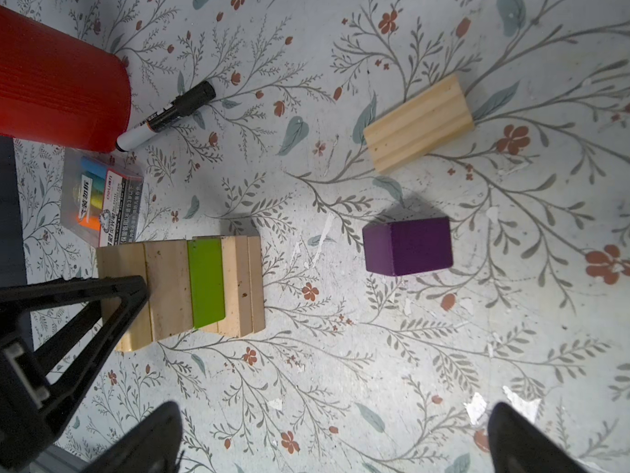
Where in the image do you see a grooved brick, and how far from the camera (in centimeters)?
[419,122], 17.8 centimeters

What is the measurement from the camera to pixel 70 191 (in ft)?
1.320

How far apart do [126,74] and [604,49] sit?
0.418 m

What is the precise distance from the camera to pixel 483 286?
0.574ft

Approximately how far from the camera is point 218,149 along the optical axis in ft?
0.947

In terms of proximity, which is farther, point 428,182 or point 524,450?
point 428,182

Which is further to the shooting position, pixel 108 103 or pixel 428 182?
pixel 108 103

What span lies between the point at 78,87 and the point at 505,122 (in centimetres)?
37.7

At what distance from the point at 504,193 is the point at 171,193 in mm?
299

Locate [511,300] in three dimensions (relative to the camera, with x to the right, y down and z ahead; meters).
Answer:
(0.112, 0.034, 0.167)

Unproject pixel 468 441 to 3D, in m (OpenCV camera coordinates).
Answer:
(0.096, 0.119, 0.182)

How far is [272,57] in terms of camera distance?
252mm

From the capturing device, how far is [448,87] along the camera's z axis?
169 millimetres

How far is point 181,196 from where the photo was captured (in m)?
0.319

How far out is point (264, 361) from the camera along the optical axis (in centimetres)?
26.9

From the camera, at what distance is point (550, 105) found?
15.5cm

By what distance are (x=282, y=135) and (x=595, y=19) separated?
0.196m

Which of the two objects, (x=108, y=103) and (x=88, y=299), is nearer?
(x=88, y=299)
